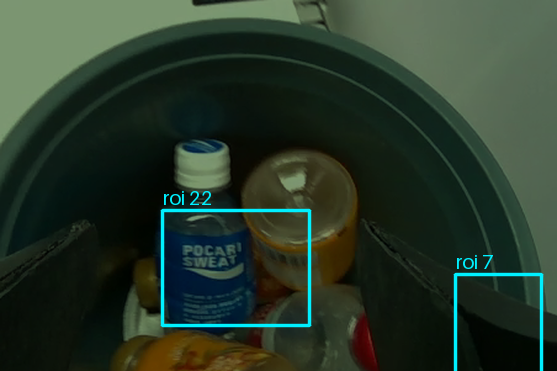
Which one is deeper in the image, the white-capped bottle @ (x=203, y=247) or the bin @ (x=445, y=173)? white-capped bottle
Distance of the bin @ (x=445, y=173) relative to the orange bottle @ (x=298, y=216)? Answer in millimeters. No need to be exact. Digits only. 76
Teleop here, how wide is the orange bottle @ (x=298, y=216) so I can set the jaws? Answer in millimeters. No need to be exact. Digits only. 61
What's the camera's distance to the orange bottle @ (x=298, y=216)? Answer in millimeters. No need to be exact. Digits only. 258
